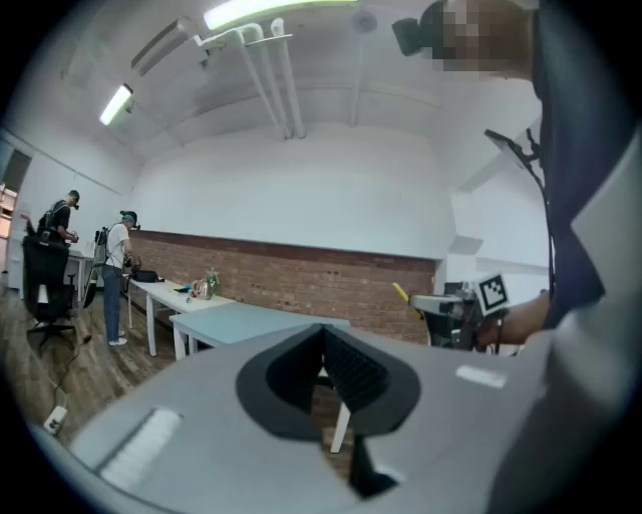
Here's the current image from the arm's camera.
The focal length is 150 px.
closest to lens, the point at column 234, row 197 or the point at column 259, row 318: the point at column 259, row 318
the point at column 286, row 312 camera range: 1.33 m
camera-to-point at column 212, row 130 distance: 1.53 m
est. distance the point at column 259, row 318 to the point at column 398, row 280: 1.29 m
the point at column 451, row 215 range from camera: 1.14 m
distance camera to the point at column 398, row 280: 1.40 m
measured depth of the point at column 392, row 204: 1.33 m
